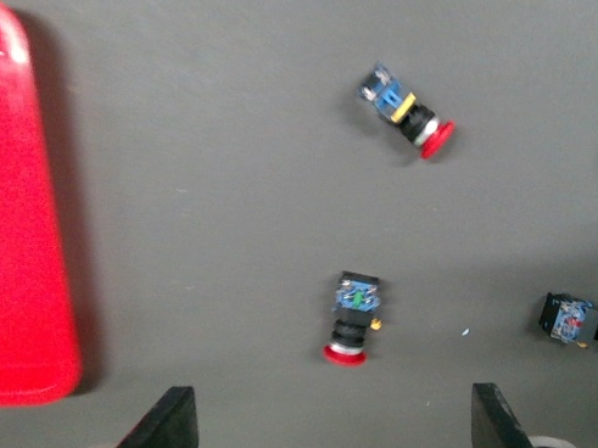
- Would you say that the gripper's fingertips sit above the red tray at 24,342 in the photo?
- No.
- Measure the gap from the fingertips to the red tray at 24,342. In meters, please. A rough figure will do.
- I estimate 0.39 m.
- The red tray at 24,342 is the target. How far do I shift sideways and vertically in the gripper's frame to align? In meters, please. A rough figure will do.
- Move the gripper 0.30 m left and 0.05 m down.
